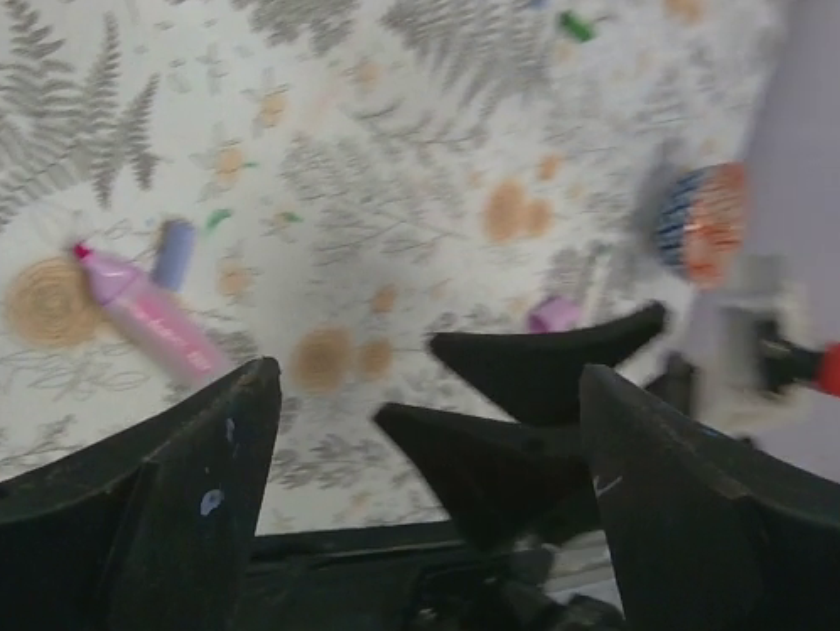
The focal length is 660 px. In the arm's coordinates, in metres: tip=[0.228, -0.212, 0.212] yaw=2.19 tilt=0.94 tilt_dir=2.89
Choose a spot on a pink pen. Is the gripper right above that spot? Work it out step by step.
Pink pen: pixel (140, 309)
Where the gripper would land: (94, 233)
Offset right in the picture: about 0.009 m
Offset up in the picture: about -0.034 m
Picture right, in the arm's axes = (cos(yaw), sin(yaw)) = (cos(2.19), sin(2.19)) = (-0.580, 0.814)
Picture up, in the arm's axes = (-sin(yaw), cos(yaw)) = (-0.814, -0.580)
Move = offset right * picture right + offset up * picture up = 0.009 * (-0.580, 0.814) + (-0.034) * (-0.814, -0.580) = (0.022, 0.027) m
Goal = tip + move = (0.228, -0.212) + (0.022, 0.027) = (0.250, -0.185) m
Length of the move = sqrt(0.022^2 + 0.027^2) = 0.035 m
Lined up (within 0.02 m)? 0.035 >= 0.02, so no
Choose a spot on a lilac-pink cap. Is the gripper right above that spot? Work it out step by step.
Lilac-pink cap: pixel (557, 314)
Where the gripper would land: (94, 233)
Offset right in the picture: about 0.327 m
Offset up in the picture: about -0.117 m
Picture right, in the arm's axes = (cos(yaw), sin(yaw)) = (cos(2.19), sin(2.19)) = (-0.580, 0.814)
Picture up, in the arm's axes = (-sin(yaw), cos(yaw)) = (-0.814, -0.580)
Move = offset right * picture right + offset up * picture up = 0.327 * (-0.580, 0.814) + (-0.117) * (-0.814, -0.580) = (-0.094, 0.334) m
Goal = tip + move = (0.228, -0.212) + (-0.094, 0.334) = (0.134, 0.122) m
Length of the move = sqrt((-0.094)^2 + 0.334^2) = 0.347 m
Lined up (within 0.02 m)? 0.347 >= 0.02, so no
